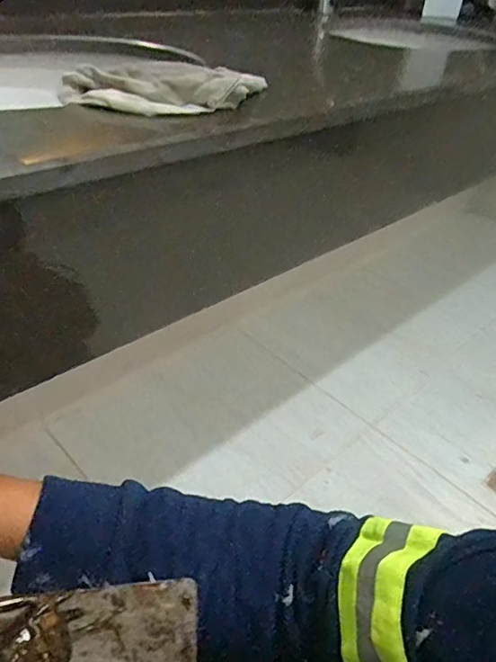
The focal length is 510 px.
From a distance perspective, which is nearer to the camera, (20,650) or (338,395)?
(20,650)

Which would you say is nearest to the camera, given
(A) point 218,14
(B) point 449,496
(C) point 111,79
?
(C) point 111,79

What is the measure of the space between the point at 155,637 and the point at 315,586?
16.4 centimetres

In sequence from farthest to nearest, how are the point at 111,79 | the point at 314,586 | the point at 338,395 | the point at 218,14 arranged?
the point at 338,395 → the point at 218,14 → the point at 111,79 → the point at 314,586

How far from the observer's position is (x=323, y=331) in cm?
177.3

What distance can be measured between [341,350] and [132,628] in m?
1.645

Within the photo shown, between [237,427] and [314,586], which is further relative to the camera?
[237,427]

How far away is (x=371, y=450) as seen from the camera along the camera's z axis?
1.233m

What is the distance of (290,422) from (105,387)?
46.4cm

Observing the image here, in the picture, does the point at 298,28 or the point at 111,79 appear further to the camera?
the point at 298,28

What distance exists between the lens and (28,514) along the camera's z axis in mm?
286

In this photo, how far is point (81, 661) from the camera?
0.156m

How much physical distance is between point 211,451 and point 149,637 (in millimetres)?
1012

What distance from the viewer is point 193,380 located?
133.5 centimetres

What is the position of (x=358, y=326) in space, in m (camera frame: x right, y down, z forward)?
(0.373, -0.014, 1.735)

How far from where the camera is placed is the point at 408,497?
3.783 feet

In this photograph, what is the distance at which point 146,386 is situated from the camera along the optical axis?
1.287 metres

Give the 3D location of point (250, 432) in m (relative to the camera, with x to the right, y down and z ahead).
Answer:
(0.006, 0.248, 1.254)

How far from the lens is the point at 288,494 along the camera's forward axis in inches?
43.96

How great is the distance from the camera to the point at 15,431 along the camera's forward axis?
1.120m

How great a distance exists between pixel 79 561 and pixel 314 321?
1.546 m

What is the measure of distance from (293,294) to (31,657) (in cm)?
168.8

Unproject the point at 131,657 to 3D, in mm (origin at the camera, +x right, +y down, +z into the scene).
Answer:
(-37, 104, 163)
